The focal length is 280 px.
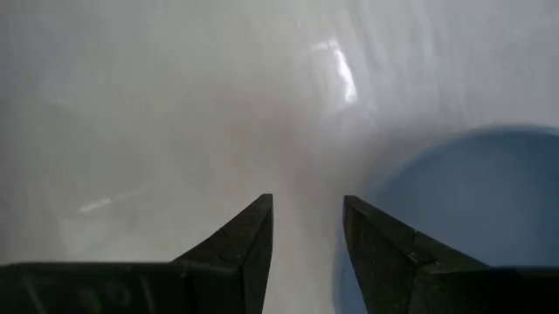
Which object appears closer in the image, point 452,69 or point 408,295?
point 408,295

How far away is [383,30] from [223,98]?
11.5 centimetres

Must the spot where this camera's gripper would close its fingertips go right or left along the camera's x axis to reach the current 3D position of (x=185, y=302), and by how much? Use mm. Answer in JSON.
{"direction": "left", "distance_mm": 23}

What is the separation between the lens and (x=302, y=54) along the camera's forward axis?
187 mm

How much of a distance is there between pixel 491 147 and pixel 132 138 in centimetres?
25.2

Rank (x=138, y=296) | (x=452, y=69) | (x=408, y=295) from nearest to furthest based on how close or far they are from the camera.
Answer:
(x=138, y=296) < (x=408, y=295) < (x=452, y=69)

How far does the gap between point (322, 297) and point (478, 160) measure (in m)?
0.153

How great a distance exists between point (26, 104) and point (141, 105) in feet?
0.275

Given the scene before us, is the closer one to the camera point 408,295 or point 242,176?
point 408,295

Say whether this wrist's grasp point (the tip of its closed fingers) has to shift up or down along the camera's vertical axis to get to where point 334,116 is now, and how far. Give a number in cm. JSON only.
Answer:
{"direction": "up", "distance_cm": 4.8}

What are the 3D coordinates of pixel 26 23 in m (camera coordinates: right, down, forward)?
(-0.171, -0.091, 0.189)

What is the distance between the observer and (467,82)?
0.187 metres

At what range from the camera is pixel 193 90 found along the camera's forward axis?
19.3cm

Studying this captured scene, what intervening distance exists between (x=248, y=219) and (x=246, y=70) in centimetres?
13.4

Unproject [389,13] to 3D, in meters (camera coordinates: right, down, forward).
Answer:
(0.070, -0.093, 0.180)

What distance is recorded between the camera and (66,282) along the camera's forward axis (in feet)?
0.116

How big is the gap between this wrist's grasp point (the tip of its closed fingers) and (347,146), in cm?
10.0

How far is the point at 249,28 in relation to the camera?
0.185 meters

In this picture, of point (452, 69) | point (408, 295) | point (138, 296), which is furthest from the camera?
point (452, 69)

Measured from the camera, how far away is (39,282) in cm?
3.6

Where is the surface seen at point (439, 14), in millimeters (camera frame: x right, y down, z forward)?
(102, -93, 179)

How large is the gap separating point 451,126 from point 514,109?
1.69 inches

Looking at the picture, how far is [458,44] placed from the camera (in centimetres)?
18.2

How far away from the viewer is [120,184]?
209 mm

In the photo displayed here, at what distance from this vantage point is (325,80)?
0.623 ft

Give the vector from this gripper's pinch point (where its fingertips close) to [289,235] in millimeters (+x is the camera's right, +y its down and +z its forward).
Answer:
(-4, 40, 104)

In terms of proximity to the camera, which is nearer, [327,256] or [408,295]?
[408,295]
